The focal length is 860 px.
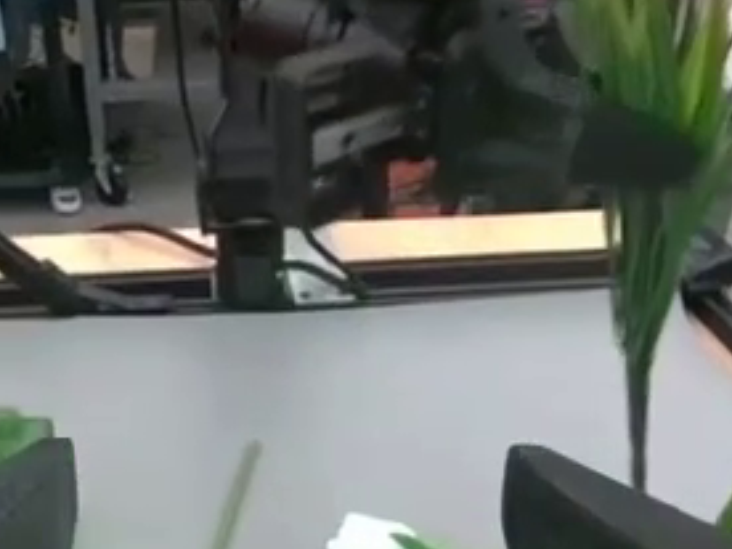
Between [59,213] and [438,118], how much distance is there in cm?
258.0

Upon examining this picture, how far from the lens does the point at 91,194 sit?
2790 mm

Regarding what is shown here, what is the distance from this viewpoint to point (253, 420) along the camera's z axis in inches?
23.01

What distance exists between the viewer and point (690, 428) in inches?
24.15

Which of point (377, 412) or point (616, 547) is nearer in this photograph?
point (616, 547)

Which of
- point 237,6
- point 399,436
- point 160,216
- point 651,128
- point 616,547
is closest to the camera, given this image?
point 616,547

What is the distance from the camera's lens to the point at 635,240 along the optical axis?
291 mm

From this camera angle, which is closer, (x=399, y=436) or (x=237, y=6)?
(x=237, y=6)

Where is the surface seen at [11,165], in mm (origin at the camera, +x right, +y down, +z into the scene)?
(-1219, -379, 2833)

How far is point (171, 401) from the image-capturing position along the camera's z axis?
594 mm

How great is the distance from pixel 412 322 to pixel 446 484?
0.180 metres

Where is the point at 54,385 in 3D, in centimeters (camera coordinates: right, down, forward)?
(-22.8, 8.1, 59.9)

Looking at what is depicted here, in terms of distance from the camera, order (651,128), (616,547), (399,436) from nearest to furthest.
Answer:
(616,547) < (651,128) < (399,436)

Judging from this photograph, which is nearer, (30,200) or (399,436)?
(399,436)

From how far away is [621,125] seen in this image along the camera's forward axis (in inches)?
10.85

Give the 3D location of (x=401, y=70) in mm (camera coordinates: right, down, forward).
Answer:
(10, -65, 288)

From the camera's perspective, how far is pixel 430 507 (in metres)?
0.527

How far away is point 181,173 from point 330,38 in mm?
2711

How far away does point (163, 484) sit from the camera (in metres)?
0.524

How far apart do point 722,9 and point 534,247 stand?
56.9 centimetres

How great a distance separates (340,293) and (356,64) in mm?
445

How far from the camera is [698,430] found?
61.1 centimetres

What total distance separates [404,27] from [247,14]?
0.090 meters
